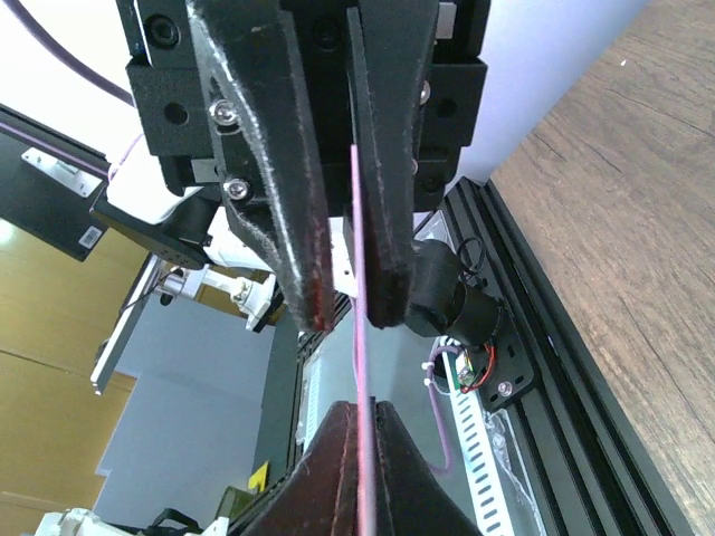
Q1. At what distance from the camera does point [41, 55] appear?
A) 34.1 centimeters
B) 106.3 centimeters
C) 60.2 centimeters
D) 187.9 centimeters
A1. C)

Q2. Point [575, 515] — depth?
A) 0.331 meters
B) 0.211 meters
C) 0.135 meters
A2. A)

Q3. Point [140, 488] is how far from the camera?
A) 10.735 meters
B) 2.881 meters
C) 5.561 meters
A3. B)

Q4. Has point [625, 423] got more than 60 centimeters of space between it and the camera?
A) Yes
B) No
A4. B)

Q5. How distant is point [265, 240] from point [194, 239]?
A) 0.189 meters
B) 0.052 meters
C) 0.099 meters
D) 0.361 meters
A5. D)

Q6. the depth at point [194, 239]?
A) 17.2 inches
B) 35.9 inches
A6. A)

